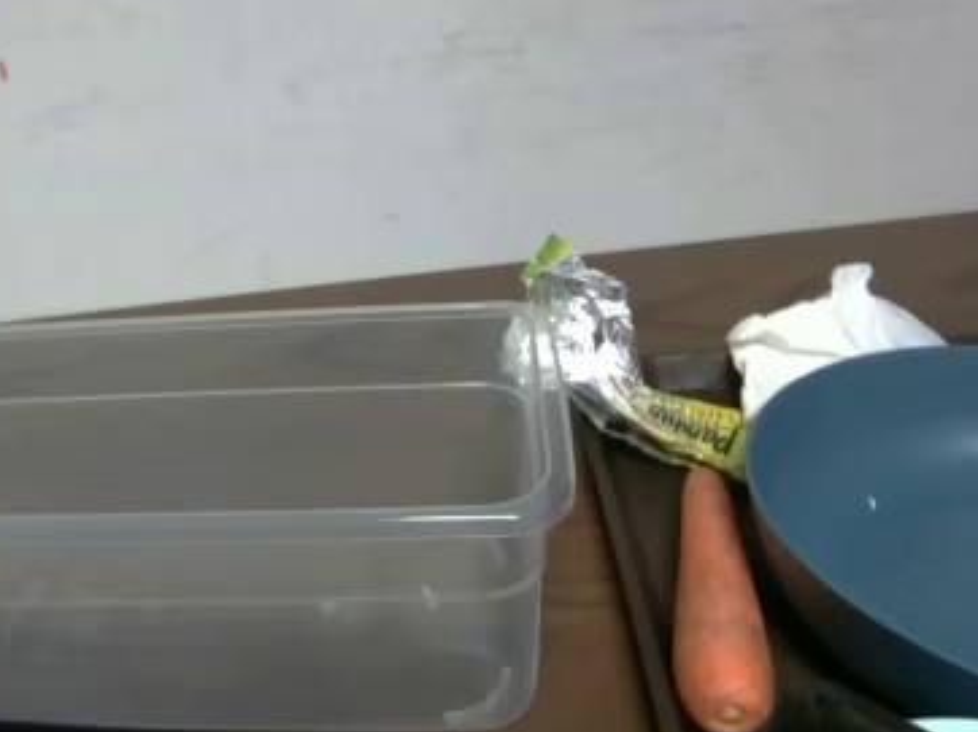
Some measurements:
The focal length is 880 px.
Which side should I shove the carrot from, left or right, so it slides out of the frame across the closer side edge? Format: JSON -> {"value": "left"}
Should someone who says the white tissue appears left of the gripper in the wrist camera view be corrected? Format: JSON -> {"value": "yes"}
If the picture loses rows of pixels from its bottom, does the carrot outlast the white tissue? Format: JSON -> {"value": "no"}
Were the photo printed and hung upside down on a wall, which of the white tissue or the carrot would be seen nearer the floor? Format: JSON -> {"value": "the white tissue"}
